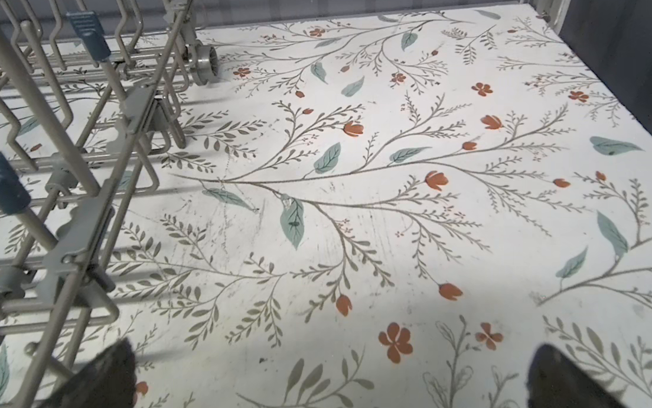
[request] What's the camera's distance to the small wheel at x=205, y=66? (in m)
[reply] 0.318
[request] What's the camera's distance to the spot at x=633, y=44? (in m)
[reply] 0.343
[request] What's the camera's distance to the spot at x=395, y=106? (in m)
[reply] 0.313
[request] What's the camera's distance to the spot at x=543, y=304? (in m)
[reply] 0.213
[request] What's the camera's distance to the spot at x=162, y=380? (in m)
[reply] 0.202
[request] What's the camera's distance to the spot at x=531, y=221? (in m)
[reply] 0.243
